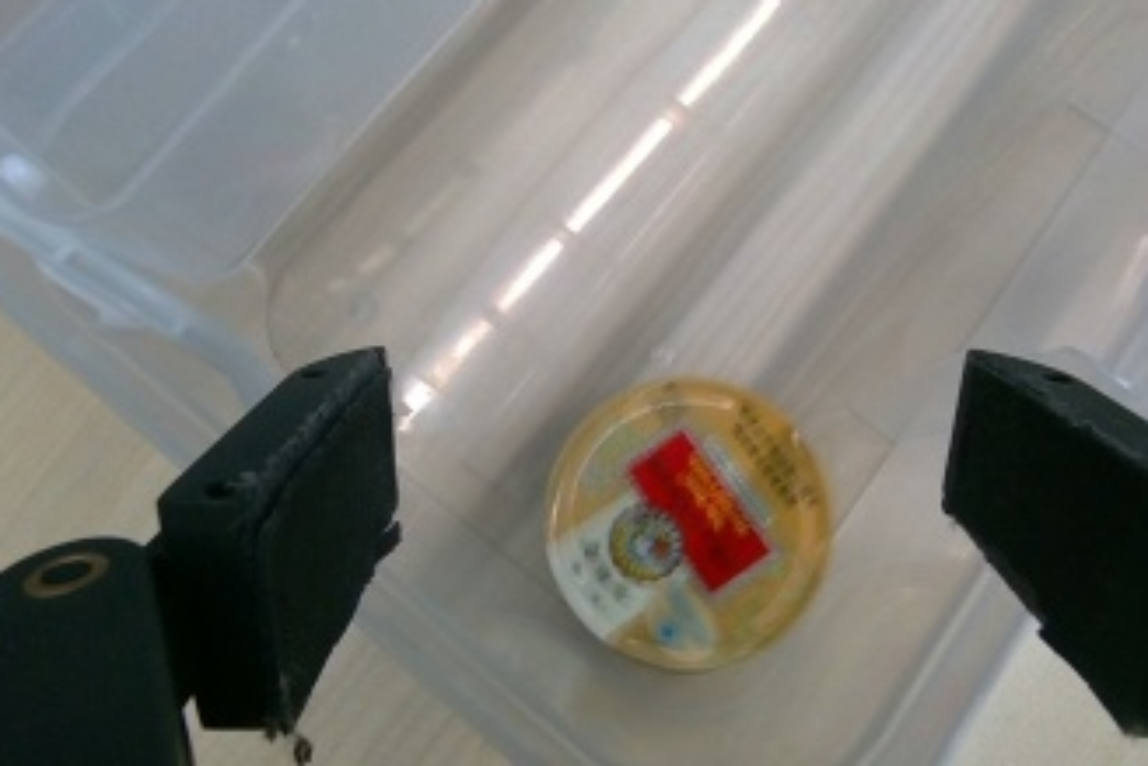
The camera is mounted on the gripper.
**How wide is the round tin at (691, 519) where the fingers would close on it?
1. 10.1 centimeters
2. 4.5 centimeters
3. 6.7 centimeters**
3. 6.7 centimeters

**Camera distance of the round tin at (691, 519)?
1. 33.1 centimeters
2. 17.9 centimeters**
2. 17.9 centimeters

